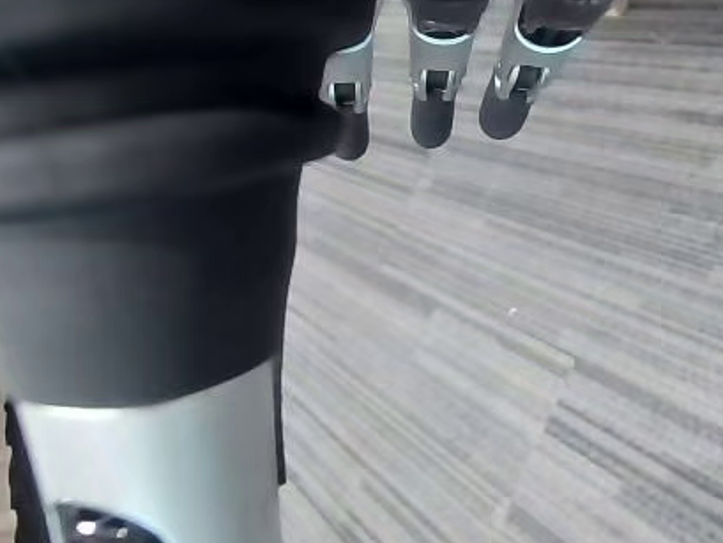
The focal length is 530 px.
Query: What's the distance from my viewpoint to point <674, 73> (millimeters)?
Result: about 656 millimeters
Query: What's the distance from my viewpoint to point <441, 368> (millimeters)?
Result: about 806 millimeters
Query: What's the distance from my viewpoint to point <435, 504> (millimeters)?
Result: about 767 millimeters
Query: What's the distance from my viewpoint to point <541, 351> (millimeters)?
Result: about 704 millimeters
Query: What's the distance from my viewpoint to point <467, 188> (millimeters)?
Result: about 843 millimeters
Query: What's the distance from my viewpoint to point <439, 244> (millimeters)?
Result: about 856 millimeters
